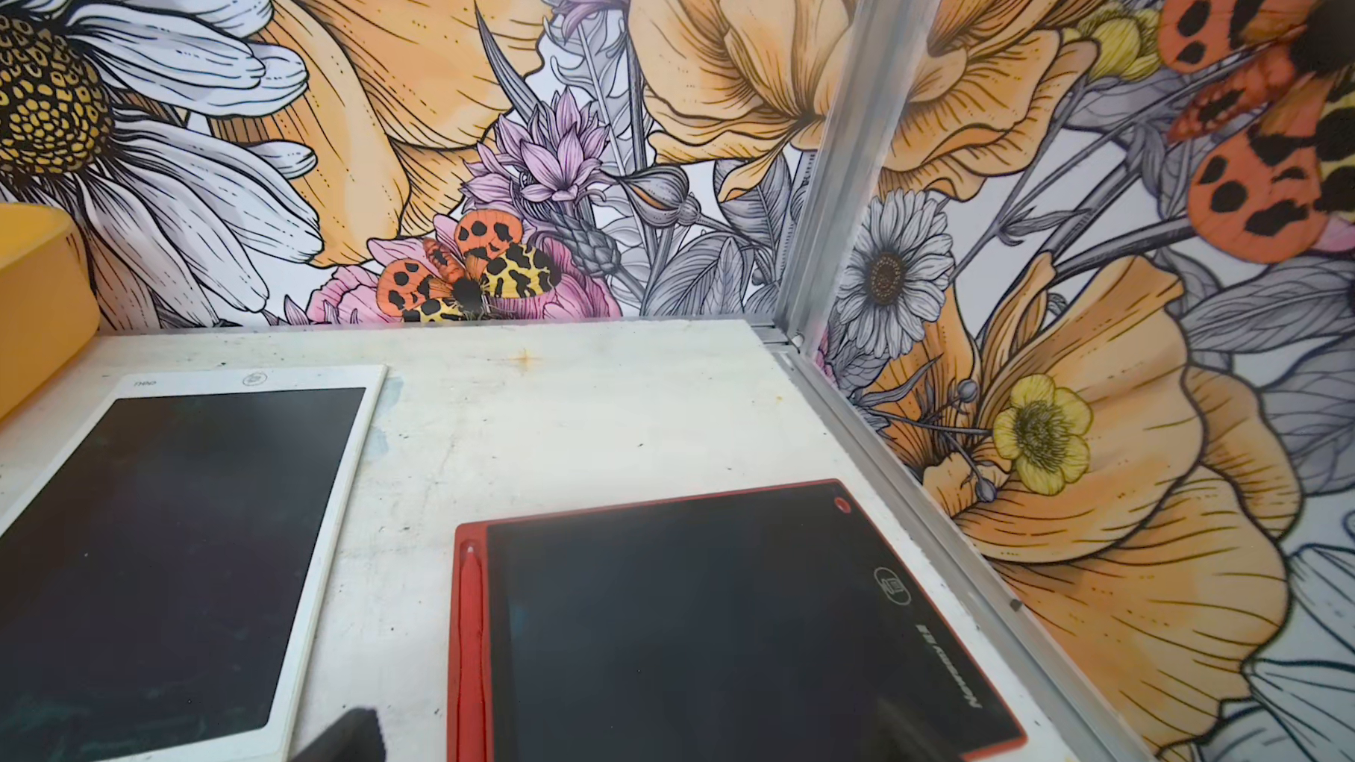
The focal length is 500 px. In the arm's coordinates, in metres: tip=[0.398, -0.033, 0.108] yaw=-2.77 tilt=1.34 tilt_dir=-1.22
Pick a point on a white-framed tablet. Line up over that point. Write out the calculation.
White-framed tablet: pixel (119, 629)
Spot straight below the gripper: below the image
Gap right in the image ≈ -0.194 m
Gap up in the image ≈ 0.065 m
Image right, in the arm's axes = (cos(yaw), sin(yaw)) = (cos(-2.77), sin(-2.77)) = (-0.932, -0.363)
Image up, in the arm's axes = (-sin(yaw), cos(yaw)) = (0.363, -0.932)
Move = gap right × image right + gap up × image up = -0.194 × (-0.932, -0.363) + 0.065 × (0.363, -0.932) = (0.204, 0.010) m
Goal = tip + move = (0.398, -0.033) + (0.204, 0.010) = (0.602, -0.023) m
Distance to move = √(0.204² + 0.010²) = 0.204 m
Lined up to begin with (within 0.02 m)? 0.204 ≥ 0.02, so no
